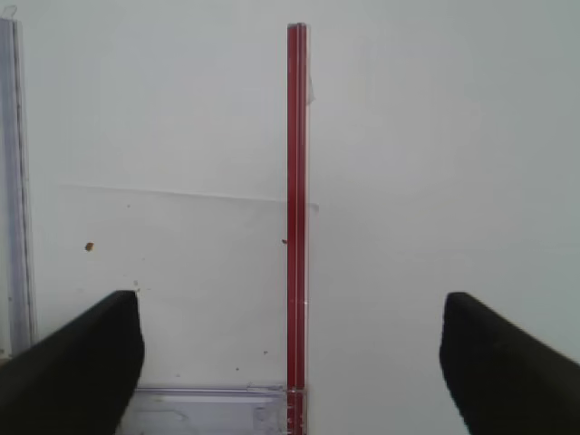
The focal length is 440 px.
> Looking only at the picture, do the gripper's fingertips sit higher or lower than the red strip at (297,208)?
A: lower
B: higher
A
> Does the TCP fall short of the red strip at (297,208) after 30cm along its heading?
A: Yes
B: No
B
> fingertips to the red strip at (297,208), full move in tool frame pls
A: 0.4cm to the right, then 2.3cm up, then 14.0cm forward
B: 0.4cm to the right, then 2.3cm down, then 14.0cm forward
B
